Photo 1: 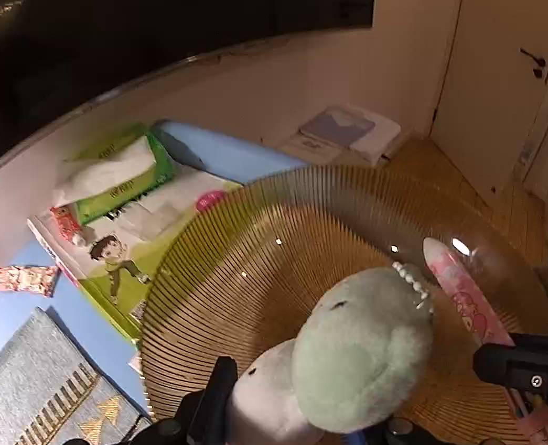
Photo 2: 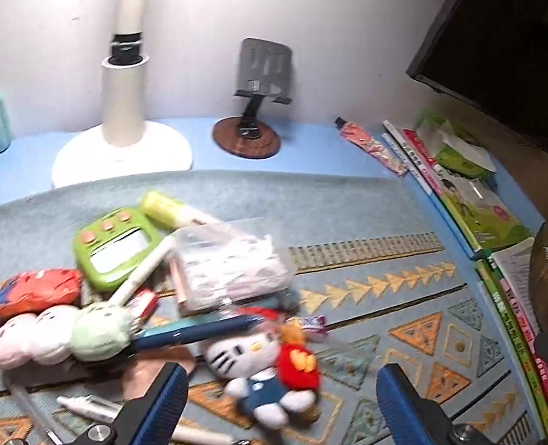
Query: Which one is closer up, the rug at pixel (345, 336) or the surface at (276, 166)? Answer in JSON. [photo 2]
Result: {"result": "rug at pixel (345, 336)"}
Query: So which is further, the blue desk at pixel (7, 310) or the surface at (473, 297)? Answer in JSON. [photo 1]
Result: {"result": "blue desk at pixel (7, 310)"}
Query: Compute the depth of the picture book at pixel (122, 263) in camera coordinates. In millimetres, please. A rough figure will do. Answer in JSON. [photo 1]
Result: {"result_mm": 306}
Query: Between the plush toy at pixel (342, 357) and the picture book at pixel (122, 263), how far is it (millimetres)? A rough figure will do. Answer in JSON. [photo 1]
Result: {"result_mm": 295}
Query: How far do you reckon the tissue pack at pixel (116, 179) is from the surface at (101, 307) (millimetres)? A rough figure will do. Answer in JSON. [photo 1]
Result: {"result_mm": 143}
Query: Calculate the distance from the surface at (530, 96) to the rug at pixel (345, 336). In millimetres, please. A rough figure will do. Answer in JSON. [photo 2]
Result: {"result_mm": 545}
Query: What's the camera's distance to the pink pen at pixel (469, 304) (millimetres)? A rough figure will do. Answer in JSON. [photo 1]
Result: {"result_mm": 136}
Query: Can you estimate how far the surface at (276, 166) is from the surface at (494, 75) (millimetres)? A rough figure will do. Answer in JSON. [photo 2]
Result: {"result_mm": 363}
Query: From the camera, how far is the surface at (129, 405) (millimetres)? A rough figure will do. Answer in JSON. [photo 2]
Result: {"result_mm": 78}
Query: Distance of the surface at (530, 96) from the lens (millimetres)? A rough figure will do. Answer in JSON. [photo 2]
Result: {"result_mm": 413}
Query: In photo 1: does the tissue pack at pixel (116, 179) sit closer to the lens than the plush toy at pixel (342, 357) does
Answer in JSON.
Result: {"result": false}
